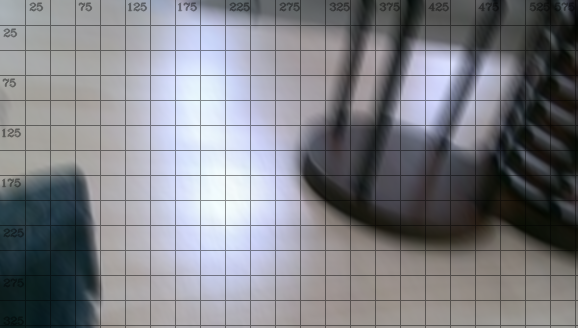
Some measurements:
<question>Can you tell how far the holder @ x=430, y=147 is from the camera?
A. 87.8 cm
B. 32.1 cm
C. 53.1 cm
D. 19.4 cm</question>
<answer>B. 32.1 cm</answer>
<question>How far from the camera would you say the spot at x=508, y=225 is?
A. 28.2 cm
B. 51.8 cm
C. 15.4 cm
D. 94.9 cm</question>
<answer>A. 28.2 cm</answer>
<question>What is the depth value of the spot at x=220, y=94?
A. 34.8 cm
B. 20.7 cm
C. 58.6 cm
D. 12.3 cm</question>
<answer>A. 34.8 cm</answer>
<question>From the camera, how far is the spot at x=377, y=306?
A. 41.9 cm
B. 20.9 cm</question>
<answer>B. 20.9 cm</answer>
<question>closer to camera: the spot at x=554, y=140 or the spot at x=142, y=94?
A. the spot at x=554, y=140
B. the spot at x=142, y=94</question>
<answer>A. the spot at x=554, y=140</answer>
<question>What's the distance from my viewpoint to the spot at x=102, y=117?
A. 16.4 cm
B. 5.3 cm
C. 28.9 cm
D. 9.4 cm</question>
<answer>C. 28.9 cm</answer>
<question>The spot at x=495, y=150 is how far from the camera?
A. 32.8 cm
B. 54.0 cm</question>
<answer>A. 32.8 cm</answer>
